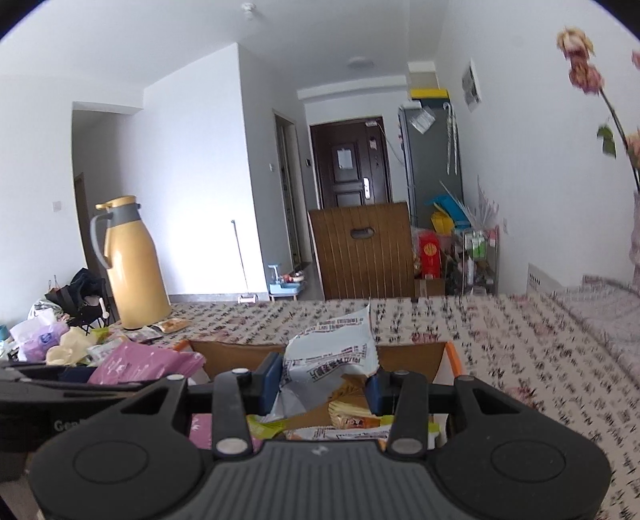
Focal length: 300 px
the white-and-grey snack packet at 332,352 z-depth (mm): 132
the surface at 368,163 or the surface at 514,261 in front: surface at 514,261
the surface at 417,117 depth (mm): 2443
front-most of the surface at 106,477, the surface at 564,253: surface at 106,477
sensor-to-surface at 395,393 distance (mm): 90
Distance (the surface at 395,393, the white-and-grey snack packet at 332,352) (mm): 46
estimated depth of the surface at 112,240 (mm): 547
